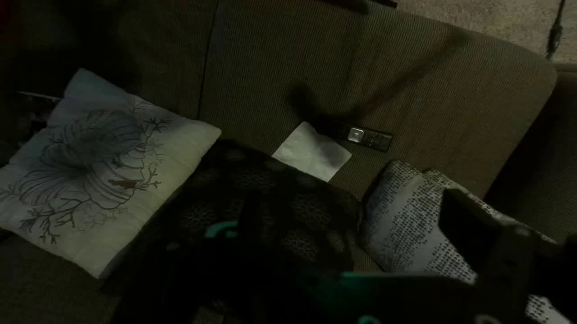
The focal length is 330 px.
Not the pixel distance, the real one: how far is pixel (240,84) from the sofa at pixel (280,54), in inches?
4.9 inches
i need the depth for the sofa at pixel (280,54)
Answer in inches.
31.5 inches
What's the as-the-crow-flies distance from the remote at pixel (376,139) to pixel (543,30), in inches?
30.7 inches
